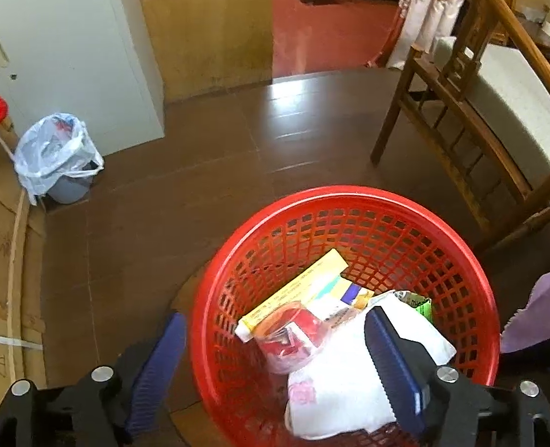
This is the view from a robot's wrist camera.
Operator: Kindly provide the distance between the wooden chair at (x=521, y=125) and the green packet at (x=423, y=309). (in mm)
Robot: 472 millimeters
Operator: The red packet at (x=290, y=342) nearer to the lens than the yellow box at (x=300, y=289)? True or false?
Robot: true
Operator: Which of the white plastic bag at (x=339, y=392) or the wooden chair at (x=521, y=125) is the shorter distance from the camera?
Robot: the white plastic bag
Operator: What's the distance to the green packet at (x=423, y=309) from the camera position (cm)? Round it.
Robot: 21 centimeters
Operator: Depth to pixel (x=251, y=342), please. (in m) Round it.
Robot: 0.24 meters
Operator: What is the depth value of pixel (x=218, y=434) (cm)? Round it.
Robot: 28 centimeters
